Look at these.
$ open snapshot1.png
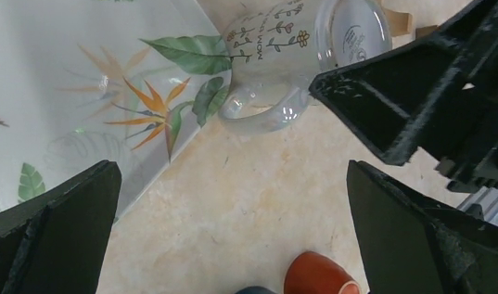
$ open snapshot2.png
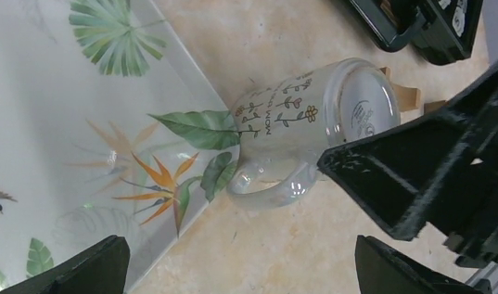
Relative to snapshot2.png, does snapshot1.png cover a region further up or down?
down
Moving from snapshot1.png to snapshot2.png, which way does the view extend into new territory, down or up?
up
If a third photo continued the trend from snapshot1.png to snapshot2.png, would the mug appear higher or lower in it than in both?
lower
